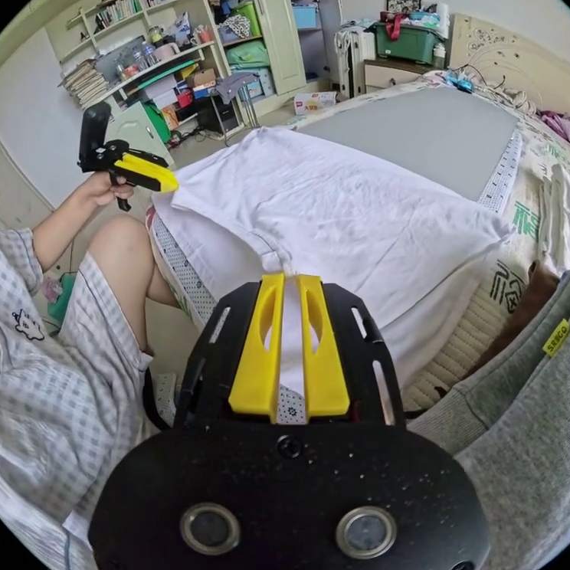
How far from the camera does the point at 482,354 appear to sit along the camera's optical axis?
0.694 ft

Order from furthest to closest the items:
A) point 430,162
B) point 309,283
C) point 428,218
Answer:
point 430,162, point 428,218, point 309,283

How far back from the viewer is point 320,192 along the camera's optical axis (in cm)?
37.9

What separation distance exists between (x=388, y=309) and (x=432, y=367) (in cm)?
9.5

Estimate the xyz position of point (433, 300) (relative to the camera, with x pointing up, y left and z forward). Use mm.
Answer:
(-21, -188, 235)

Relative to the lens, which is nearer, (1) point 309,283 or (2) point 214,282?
(1) point 309,283

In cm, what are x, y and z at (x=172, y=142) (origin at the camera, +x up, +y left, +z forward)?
(177.5, 143.3, 215.8)

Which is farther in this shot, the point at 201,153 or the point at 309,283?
the point at 201,153

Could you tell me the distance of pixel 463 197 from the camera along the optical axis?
0.319 meters

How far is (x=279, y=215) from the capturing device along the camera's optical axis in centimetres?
36.9

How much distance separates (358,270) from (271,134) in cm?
51.1

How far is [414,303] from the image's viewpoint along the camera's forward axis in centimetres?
24.0

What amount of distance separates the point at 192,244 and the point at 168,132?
2.466 m

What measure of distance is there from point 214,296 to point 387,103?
0.937 m

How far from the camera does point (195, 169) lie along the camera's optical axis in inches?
20.63

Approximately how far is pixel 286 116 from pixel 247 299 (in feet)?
8.706

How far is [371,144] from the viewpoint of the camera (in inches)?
17.72

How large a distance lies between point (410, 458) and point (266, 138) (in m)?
0.689

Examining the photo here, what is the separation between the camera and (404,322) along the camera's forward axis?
0.761 ft

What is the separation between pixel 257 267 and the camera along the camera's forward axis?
1.039 ft

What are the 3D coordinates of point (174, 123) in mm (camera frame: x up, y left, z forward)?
(1813, 1284, 1865)

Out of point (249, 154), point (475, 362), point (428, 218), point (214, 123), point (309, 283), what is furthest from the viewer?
point (214, 123)

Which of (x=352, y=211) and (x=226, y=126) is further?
(x=226, y=126)
